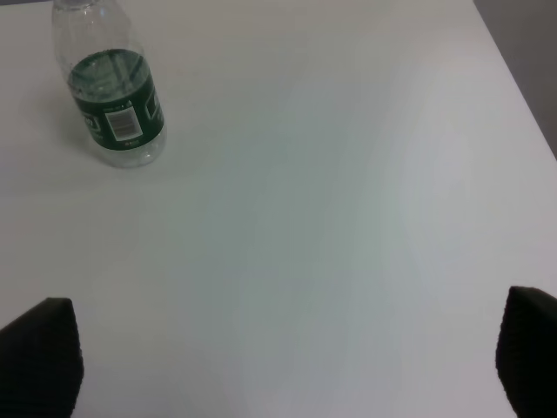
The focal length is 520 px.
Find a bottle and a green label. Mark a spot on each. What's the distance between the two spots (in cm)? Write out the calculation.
Bottle: at (101, 60), depth: about 35.8 cm
Green label: at (124, 117), depth: about 38.9 cm
Difference across the image: about 3.4 cm
Depth difference = 38.9 - 35.8 = 3.1 cm
Distance = sqrt(difference across the image^2 + depth difference^2) = sqrt(3.4^2 + 3.1^2) = 4.6 cm
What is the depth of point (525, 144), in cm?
44.8
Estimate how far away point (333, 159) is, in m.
0.442
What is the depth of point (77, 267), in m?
0.384
